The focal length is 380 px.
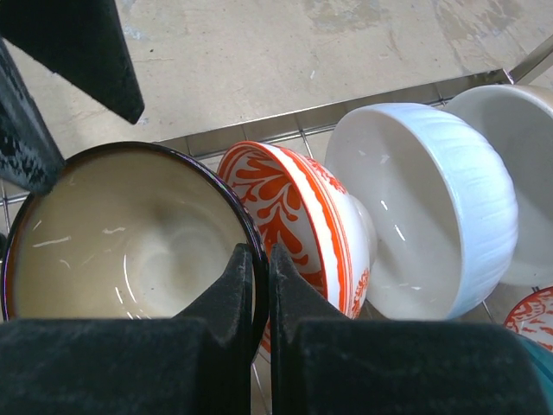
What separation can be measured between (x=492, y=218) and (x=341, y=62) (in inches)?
8.96

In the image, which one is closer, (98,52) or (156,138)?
(98,52)

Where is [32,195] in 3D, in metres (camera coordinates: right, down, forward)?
(-0.100, -0.005, 0.150)

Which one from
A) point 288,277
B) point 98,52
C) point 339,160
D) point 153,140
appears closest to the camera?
point 288,277

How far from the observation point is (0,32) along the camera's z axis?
0.171m

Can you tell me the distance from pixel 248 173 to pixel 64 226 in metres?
0.089

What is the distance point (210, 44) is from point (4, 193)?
0.663 ft

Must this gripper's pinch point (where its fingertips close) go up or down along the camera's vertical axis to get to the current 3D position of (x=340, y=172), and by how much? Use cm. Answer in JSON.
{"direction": "up", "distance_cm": 3.9}

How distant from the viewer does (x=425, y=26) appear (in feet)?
1.212

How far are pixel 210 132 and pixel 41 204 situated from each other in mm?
162

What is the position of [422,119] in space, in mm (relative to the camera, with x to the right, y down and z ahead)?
(69, -41, 179)

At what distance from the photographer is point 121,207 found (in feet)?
0.550

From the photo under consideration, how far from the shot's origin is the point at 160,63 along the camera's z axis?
1.035 ft

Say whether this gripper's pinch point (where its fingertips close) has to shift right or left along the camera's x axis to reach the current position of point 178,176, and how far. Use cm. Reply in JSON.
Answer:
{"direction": "left", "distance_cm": 3.5}

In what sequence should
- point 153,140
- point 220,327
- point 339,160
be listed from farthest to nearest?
point 153,140 > point 339,160 > point 220,327

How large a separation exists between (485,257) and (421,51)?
0.263m

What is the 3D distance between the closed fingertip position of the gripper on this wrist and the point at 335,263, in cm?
3.0

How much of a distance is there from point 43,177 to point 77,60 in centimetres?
9.4

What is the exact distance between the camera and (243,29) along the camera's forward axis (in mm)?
338

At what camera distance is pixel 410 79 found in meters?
0.347

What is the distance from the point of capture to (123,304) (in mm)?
177

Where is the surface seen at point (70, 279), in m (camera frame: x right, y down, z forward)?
(-0.093, 0.032, 0.164)

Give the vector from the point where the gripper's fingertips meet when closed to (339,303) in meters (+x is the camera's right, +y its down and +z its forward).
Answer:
(0.031, 0.021, 0.001)

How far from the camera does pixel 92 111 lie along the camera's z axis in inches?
11.54

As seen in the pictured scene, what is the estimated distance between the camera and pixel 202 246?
176mm

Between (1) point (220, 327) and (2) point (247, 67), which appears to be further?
(2) point (247, 67)

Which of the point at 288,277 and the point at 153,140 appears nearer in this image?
the point at 288,277
